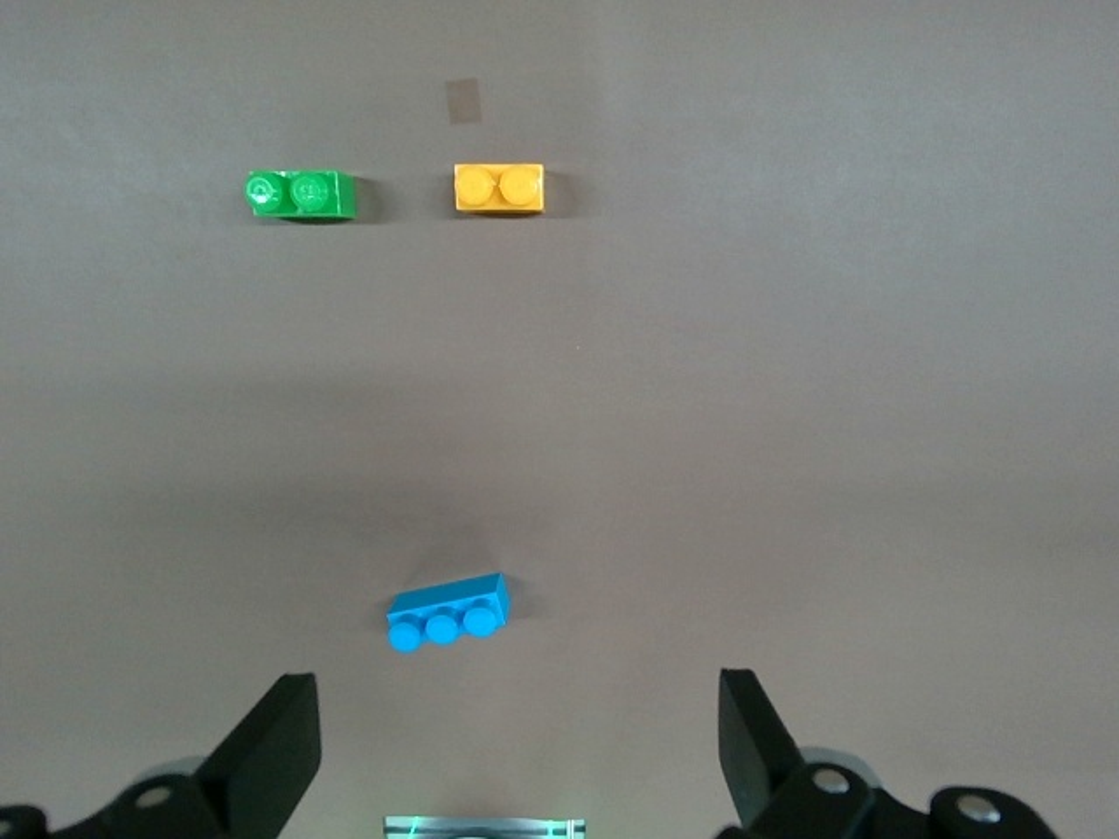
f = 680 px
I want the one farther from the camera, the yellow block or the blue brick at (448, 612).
the blue brick
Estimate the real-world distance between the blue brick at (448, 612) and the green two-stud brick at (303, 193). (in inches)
13.5 inches
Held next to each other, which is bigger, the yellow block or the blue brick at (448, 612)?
the blue brick
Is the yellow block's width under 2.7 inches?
yes
